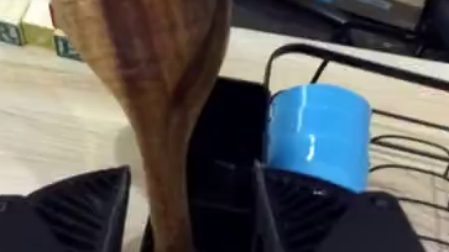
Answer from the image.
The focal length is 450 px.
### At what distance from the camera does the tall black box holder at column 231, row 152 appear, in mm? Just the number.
301

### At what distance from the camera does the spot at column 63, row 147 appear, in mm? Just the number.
357

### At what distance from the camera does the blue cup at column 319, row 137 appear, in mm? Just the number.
305

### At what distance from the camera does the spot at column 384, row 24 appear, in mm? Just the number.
1731

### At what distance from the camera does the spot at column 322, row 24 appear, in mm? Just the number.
1759

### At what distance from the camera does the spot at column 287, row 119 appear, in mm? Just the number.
322

